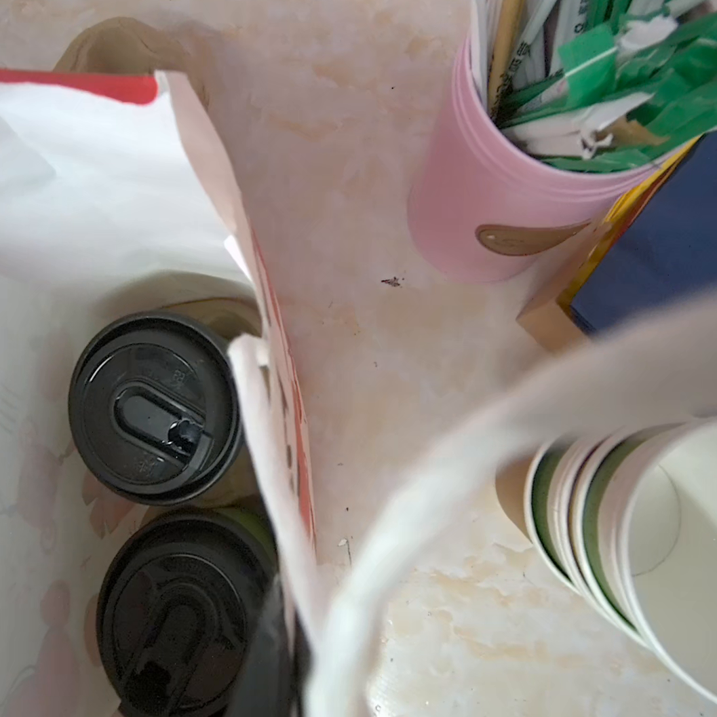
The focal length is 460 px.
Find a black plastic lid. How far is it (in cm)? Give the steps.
Pixel: (150, 397)
Endpoints: (132, 315), (174, 504)
Span in pixels = √((174 − 132)² + (504 − 315)²) = 194 px
True span ≈ 8.7 cm
Distance = focal length × true span ÷ span in pixels = 460 × 8.7 ÷ 194 = 20.6 cm
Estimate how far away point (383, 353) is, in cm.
33.7
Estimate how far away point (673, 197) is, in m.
0.292
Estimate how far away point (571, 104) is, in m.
0.146
